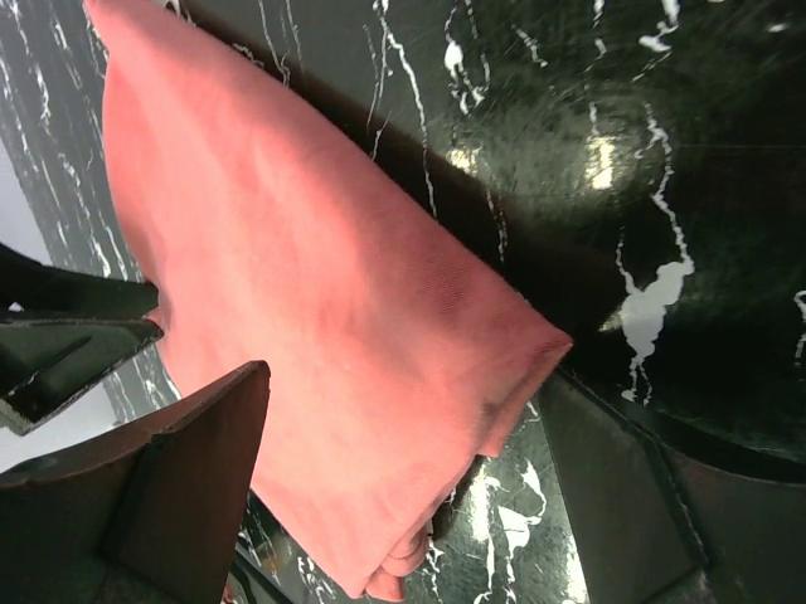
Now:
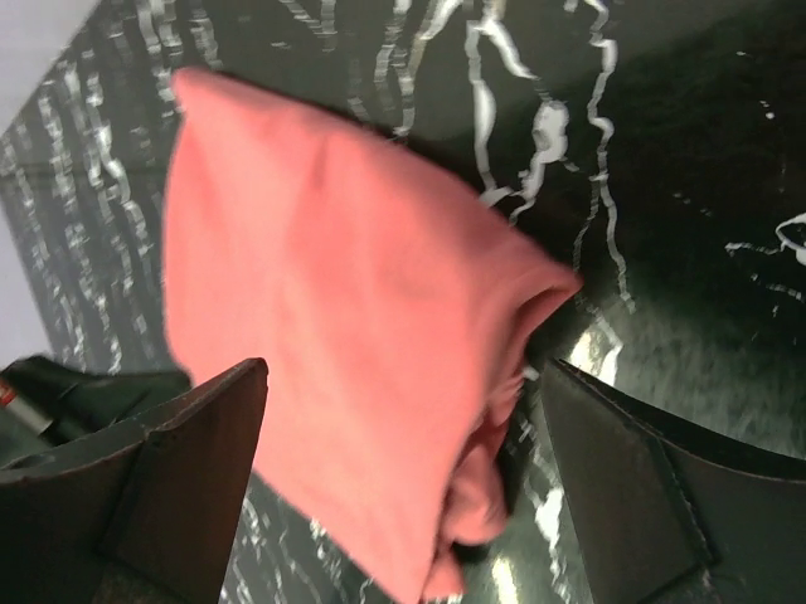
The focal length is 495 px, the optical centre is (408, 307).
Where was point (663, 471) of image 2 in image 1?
on the gripper
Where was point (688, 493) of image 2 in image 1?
on the gripper
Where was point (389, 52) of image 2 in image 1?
out of view
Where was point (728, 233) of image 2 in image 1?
out of view
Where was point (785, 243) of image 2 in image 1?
out of view
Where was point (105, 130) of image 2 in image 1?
out of view
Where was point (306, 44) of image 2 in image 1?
out of view
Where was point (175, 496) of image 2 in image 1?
on the gripper
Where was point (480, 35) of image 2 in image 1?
out of view
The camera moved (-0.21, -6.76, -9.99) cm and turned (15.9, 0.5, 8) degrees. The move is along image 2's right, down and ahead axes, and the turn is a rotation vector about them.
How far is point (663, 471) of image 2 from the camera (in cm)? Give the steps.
Same point in image 1: it moves with the camera, so can't triangulate
Estimated depth ≈ 8.0 cm
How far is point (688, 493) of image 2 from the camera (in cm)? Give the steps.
Same point in image 1: it moves with the camera, so can't triangulate
Estimated depth ≈ 7.3 cm
